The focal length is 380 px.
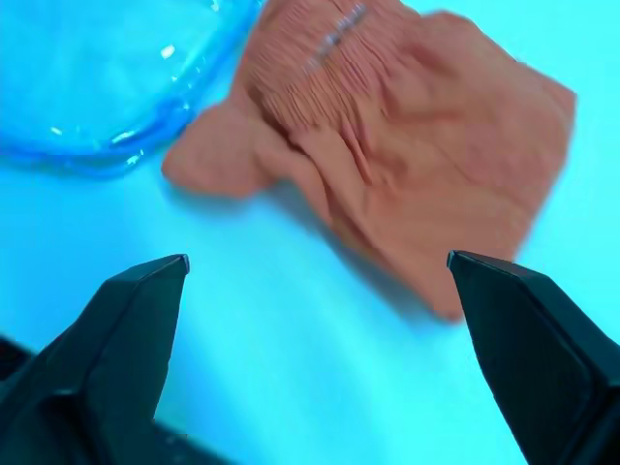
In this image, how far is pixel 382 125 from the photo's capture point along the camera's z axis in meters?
0.214

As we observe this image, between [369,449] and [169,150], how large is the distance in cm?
18.8

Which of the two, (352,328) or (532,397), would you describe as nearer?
(532,397)

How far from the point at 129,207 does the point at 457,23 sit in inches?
8.74

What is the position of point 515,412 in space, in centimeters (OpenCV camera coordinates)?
(4.1, 3.5, 7.3)

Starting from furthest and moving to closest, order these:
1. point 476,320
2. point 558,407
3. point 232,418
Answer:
1. point 232,418
2. point 476,320
3. point 558,407

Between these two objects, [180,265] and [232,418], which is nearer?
[180,265]

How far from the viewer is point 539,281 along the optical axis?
74 mm

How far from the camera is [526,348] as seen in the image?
7.0 cm

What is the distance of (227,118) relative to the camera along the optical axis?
0.220m

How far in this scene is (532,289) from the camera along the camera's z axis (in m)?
0.071

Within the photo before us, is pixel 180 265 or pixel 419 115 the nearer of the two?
pixel 180 265

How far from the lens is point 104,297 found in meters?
0.070

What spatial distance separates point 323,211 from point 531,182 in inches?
4.43

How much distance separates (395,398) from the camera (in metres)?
0.186

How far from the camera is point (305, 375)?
0.192 m

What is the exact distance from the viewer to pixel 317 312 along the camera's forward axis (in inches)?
7.98

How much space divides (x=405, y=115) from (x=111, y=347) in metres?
0.196

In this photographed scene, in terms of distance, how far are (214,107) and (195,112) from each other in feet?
0.093

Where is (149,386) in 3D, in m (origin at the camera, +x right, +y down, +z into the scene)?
(-0.030, 0.030, 0.074)

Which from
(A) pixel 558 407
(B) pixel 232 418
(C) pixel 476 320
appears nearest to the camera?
(A) pixel 558 407

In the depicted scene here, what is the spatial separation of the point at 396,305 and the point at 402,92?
0.118 m

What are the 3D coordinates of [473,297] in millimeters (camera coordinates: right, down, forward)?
(41, 16, 92)
